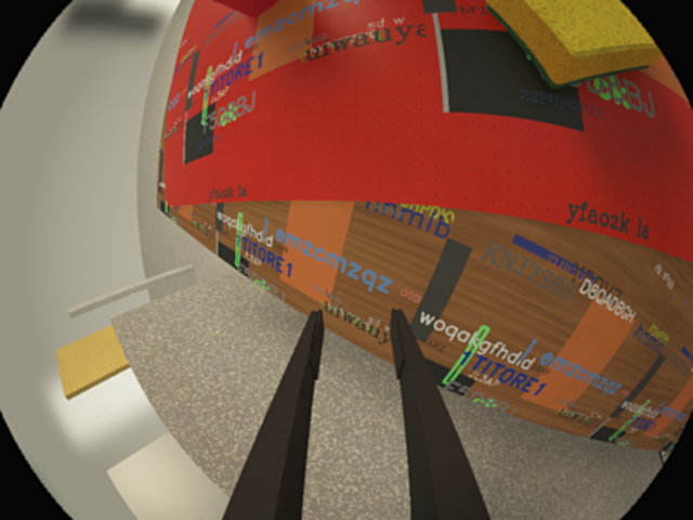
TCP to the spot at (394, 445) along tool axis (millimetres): 15
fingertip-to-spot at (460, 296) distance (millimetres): 63
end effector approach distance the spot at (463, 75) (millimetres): 40
